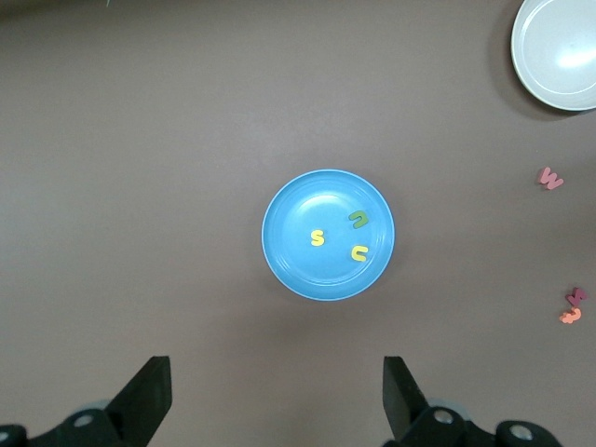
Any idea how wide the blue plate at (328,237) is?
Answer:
Approximately 197mm
